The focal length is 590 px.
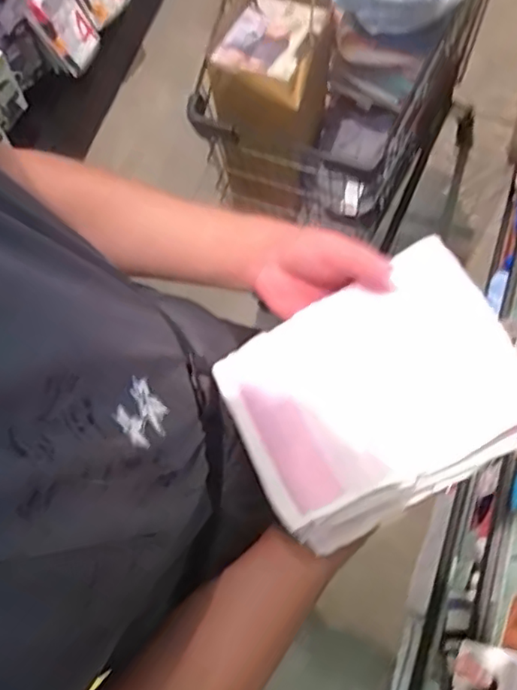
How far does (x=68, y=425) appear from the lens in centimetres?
29.5

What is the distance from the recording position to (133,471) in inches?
12.88

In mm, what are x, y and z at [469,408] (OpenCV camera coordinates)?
(146, 44, 398)

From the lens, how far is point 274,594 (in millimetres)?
404

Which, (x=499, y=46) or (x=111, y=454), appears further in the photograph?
(x=499, y=46)

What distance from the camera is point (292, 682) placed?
1.240m

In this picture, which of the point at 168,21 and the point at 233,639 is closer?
the point at 233,639

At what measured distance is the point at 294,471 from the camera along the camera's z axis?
397 mm

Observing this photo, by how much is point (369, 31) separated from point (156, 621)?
94.8 cm

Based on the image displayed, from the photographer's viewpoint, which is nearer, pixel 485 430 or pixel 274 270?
pixel 485 430

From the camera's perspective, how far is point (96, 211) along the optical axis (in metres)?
0.494

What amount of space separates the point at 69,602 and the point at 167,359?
0.183 m

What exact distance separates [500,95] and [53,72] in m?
1.214

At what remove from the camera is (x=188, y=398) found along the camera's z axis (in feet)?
1.348

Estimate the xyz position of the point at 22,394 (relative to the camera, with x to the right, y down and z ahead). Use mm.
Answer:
(-105, 23, 277)

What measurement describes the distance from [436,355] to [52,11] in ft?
5.133

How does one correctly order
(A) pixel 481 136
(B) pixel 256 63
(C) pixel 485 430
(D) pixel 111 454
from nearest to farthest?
(D) pixel 111 454 < (C) pixel 485 430 < (B) pixel 256 63 < (A) pixel 481 136

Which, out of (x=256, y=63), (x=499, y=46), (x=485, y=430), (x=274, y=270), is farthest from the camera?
(x=499, y=46)

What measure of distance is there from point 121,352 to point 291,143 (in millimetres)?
646

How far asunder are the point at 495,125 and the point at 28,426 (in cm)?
177.8

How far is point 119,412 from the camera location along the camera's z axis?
1.113 ft

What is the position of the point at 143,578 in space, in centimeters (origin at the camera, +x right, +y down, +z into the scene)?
(-6.0, 12.3, 31.0)

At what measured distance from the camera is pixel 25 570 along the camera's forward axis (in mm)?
241
